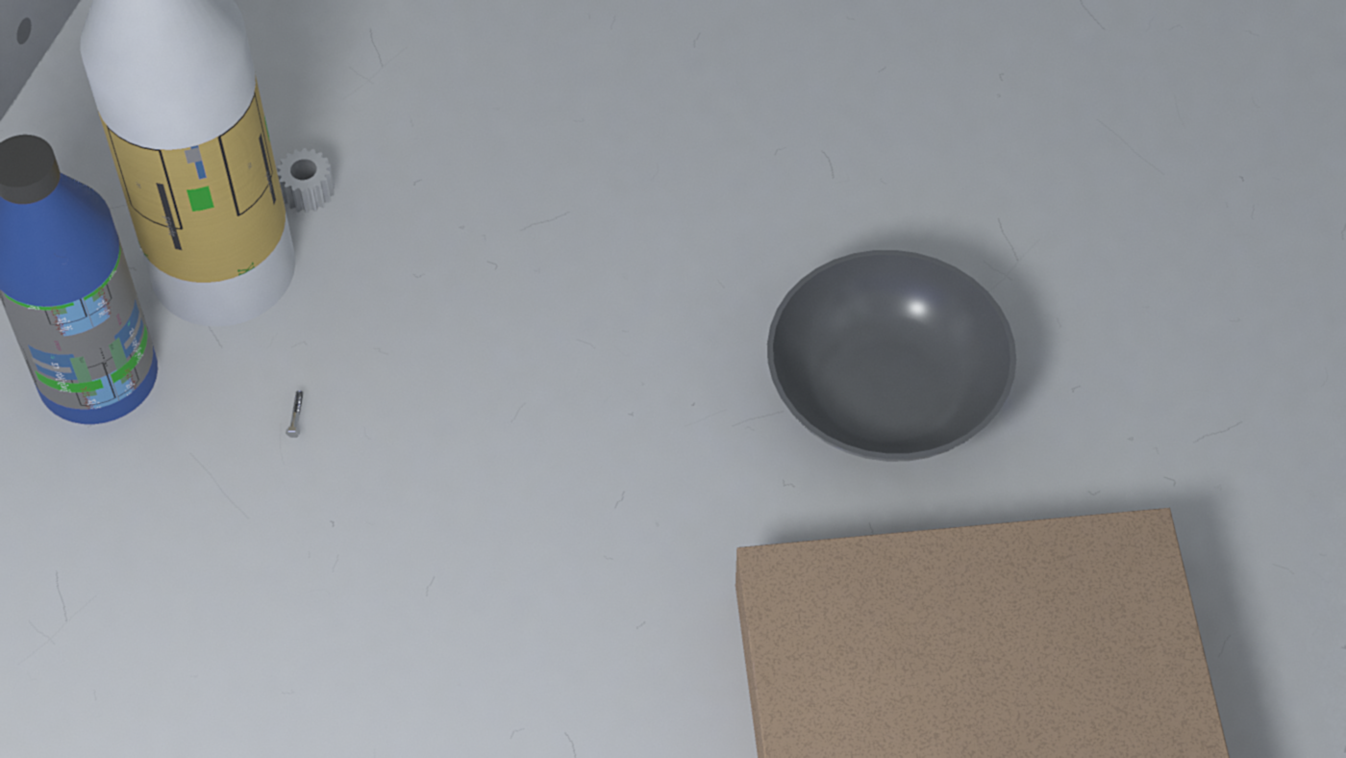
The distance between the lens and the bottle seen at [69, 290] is 3.9 ft.
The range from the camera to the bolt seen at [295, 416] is 4.2 ft.
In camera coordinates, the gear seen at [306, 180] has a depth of 4.4 ft.
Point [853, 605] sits 3.9 ft from the camera.
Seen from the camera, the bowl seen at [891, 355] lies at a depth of 4.3 ft.
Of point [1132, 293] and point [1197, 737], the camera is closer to point [1197, 737].
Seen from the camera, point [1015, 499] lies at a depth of 4.1 ft.
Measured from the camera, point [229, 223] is 4.1 ft away.
